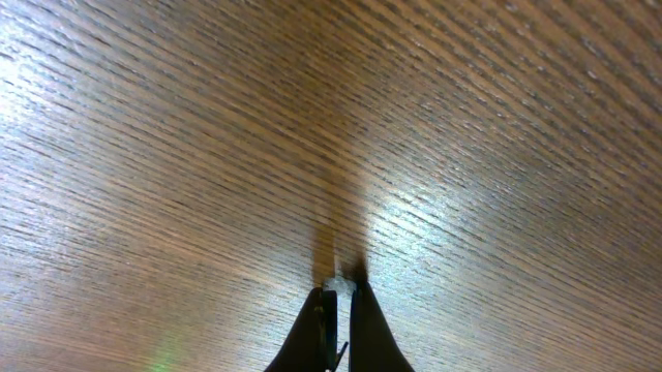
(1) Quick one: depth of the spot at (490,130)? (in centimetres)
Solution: From the lens, the spot at (490,130) is about 6.6 centimetres away.
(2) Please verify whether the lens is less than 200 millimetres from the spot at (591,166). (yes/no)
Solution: yes
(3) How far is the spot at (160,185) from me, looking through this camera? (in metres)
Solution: The spot at (160,185) sits 0.075 metres from the camera.
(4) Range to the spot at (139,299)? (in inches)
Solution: The z-distance from the camera to the spot at (139,299) is 3.9 inches.
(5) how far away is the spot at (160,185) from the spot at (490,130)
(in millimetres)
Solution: Going straight from the spot at (490,130) to the spot at (160,185) covers 71 millimetres.
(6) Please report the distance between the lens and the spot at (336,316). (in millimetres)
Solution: The depth of the spot at (336,316) is 97 millimetres.
